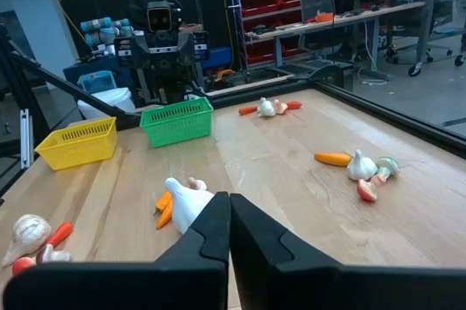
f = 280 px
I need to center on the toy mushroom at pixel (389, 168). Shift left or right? right
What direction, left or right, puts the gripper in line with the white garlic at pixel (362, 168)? right
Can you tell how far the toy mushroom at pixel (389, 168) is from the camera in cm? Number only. 35.2
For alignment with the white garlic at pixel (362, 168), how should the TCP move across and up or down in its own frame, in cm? right: 18.9, then down: 8.4
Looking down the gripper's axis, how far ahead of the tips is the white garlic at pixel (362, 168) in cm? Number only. 23.2
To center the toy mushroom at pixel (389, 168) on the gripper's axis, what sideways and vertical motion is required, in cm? right: 22.1, then down: 8.3
